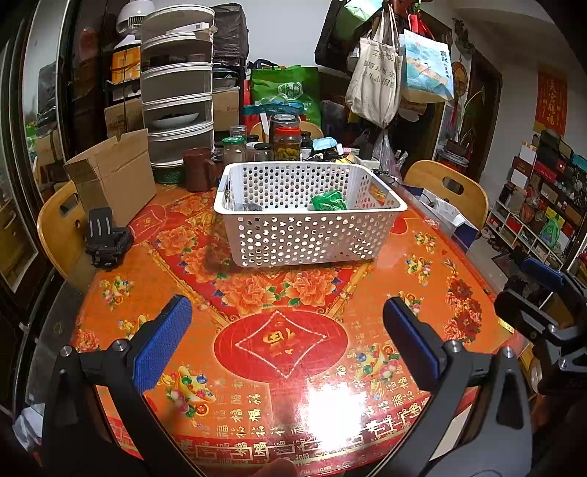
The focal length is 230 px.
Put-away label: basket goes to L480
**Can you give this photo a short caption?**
A white perforated basket sits on a table with a bright orange floral covering in a cluttered room.

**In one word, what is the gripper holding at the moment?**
Nothing

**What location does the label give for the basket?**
The label gives the location as L480.

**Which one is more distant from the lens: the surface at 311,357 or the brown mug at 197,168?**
the brown mug at 197,168

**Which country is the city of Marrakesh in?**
Morocco

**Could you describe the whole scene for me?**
A shiny orange table covering with flowers and Chinese characters fills the middle of a busy room, with a white basket and a group of jars towards the back. Wooden chairs stand around the table, and a cardboard box and a stack of round tiers are on the left. Bags hang above on the right, near a crowded shelf, and black gripper fingers with blue pads reach in from below.

